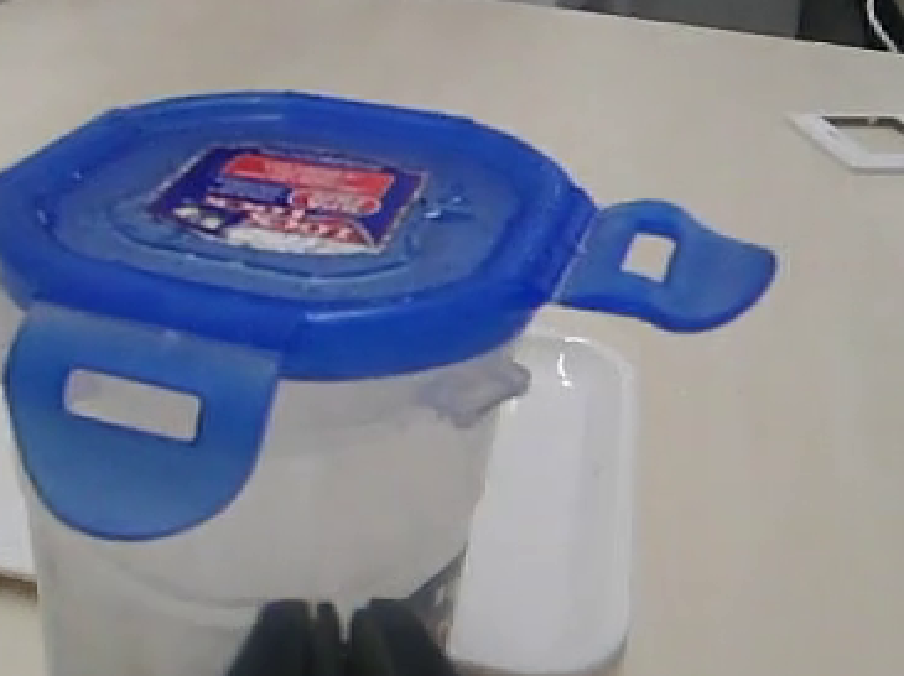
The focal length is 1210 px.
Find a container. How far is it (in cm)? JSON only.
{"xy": [263, 300], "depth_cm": 15.0}
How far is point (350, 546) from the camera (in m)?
0.172
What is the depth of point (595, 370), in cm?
47.1
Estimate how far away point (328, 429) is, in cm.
15.7
